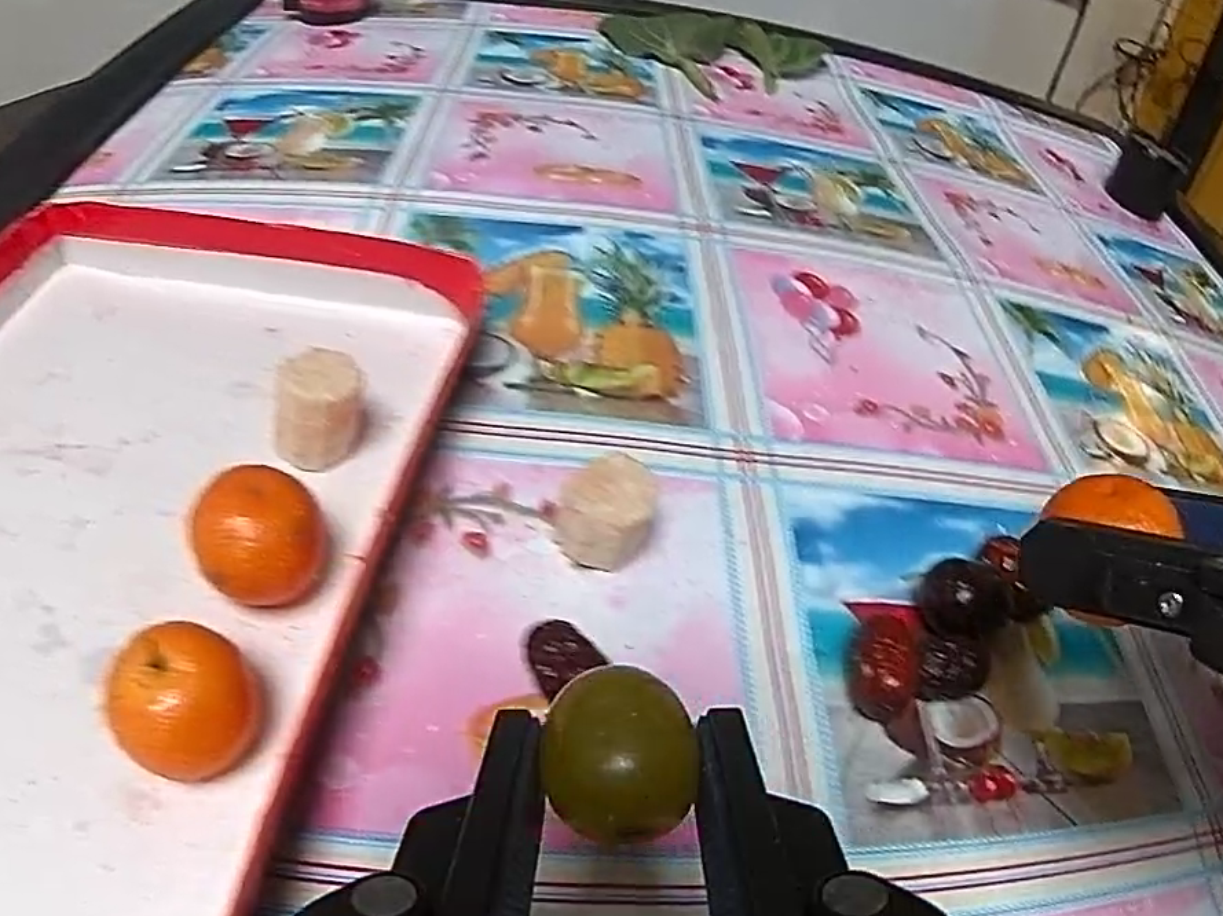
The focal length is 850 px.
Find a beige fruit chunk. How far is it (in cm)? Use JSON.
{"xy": [318, 407], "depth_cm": 23.0}
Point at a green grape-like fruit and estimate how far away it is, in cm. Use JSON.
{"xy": [621, 754], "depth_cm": 11.0}
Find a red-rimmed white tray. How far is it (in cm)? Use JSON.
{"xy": [40, 229], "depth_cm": 28.2}
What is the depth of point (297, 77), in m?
0.461
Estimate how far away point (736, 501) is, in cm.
27.3
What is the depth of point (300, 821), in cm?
17.9
